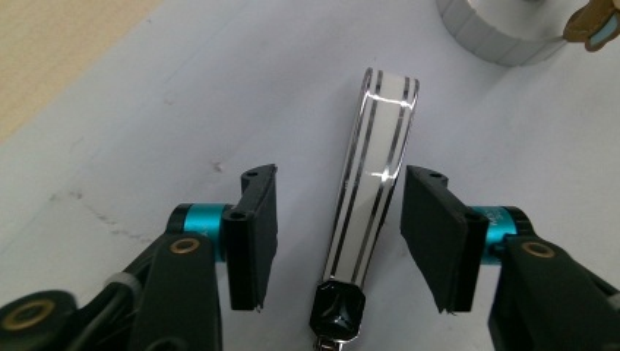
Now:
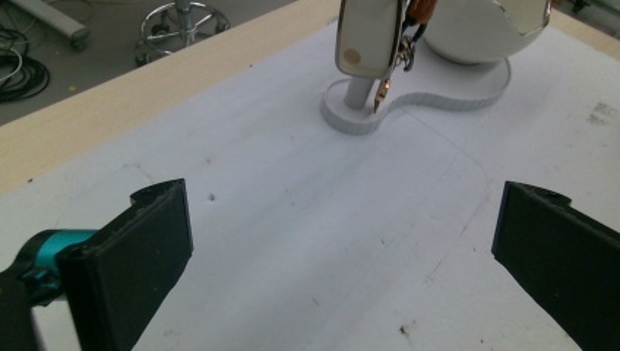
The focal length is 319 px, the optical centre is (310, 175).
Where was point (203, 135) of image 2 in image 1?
[198, 101]
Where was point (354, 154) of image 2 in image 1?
[520, 113]
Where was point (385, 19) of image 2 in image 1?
out of view
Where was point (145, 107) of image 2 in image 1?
[79, 34]
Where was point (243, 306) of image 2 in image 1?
out of view
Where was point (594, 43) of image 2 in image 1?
out of view
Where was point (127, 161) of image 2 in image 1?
[58, 184]
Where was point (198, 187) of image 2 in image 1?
hidden
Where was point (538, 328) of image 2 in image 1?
out of view
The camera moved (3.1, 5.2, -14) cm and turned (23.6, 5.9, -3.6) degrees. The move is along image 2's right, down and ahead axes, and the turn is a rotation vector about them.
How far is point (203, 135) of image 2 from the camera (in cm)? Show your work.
Match in image 1: (198, 101)
Lens distortion: small
With the camera's turn undone = (198, 101) rotated by (-23.6, -5.9, 3.6) degrees = (162, 226)
Shift in y = 226 - 135 = 91 px
Pixels from centre = 226 - 175 = 51 px
Depth = (focal length * move down - pixels from centre * move ahead) / shift = (319 * 5.2 - 51 * (-14)) / 91 = (1658.8 - (-714)) / 91 = 2372.8 / 91 = 26.1 cm
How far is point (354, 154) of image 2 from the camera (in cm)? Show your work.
Match in image 1: (520, 113)
Lens distortion: small
With the camera's turn undone = (520, 113) rotated by (-23.6, -5.9, 3.6) degrees = (477, 258)
Shift in x = 477 - 354 = 123 px
Pixels from centre = 477 - 310 = 167 px
Depth = (focal length * move right - pixels from centre * move ahead) / shift = (319 * 3.1 - 167 * (-14)) / 123 = (988.9 - (-2338)) / 123 = 3326.9 / 123 = 27.0 cm
